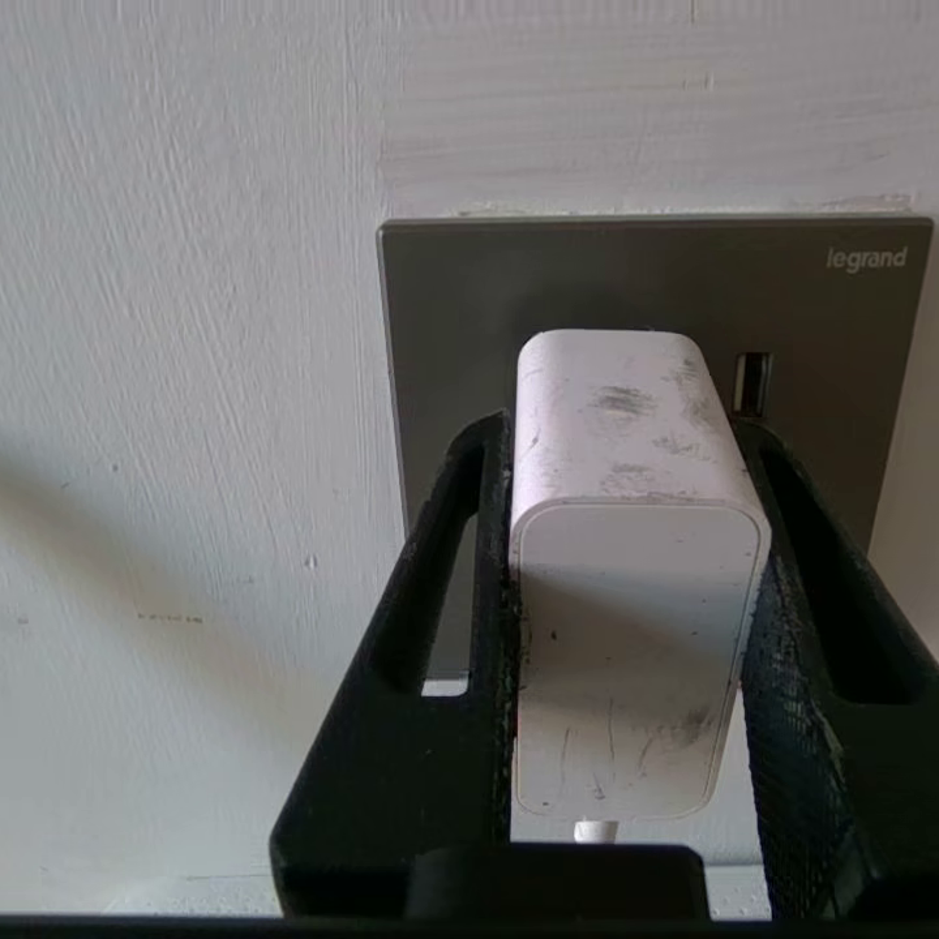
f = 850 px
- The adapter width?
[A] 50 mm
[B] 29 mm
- B
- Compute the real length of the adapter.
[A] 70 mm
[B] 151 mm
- A
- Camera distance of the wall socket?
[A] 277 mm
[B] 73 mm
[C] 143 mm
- C
